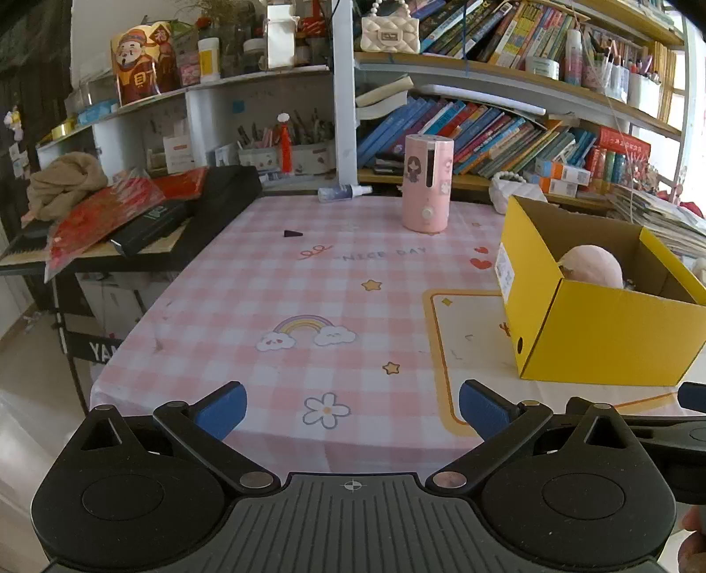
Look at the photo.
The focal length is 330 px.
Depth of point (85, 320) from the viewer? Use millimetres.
approximately 1288 mm
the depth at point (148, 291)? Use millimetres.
approximately 1044 mm
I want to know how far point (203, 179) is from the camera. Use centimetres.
approximately 68.1 cm
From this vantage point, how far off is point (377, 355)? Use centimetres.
approximately 32.5 cm
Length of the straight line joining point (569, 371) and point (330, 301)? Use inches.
approximately 11.1 in
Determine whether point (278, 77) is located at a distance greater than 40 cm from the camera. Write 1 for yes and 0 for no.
1
